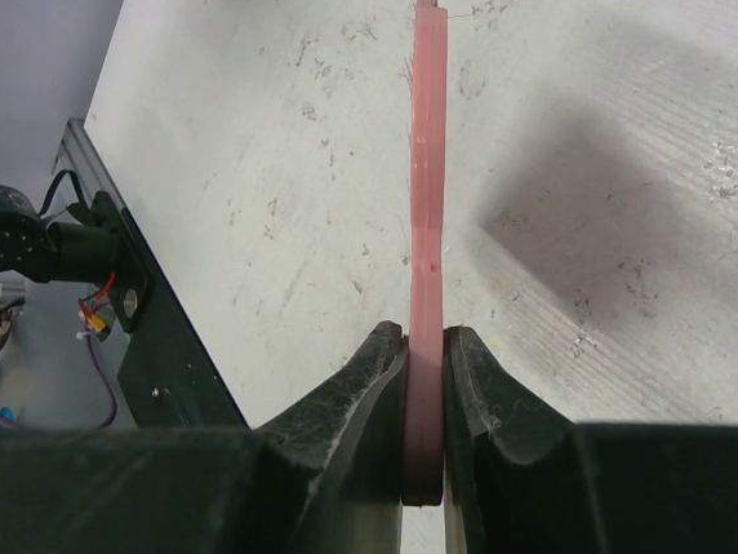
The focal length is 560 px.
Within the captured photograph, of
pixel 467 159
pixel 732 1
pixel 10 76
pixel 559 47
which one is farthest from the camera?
pixel 10 76

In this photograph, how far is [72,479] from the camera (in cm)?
3.3

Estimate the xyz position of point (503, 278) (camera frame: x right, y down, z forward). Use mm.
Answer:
(72, 1, 291)

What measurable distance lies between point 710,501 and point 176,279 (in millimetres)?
574

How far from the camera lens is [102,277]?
0.640m

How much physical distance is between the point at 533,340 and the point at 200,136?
40.5 cm

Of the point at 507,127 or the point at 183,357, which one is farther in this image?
the point at 183,357

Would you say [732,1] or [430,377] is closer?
[430,377]

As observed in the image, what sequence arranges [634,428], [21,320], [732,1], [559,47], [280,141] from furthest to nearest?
[21,320], [280,141], [559,47], [732,1], [634,428]

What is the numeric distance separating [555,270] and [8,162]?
0.824 metres

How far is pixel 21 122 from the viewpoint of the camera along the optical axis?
803 mm

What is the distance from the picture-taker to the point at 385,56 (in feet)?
1.225

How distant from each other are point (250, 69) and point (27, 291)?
2.020ft

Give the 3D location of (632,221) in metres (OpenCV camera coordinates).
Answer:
(0.120, -0.025, 0.242)

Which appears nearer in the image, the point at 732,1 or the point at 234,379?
the point at 732,1

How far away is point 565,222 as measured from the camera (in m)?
0.267

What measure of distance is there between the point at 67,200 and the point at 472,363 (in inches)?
32.71

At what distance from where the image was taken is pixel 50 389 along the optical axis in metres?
0.793

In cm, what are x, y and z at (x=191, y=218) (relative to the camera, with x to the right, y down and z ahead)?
(-16.6, -5.5, 55.3)

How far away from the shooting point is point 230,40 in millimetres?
531

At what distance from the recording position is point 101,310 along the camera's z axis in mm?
675

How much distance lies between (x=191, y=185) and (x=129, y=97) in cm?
21.8

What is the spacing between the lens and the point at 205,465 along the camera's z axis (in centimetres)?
3.3
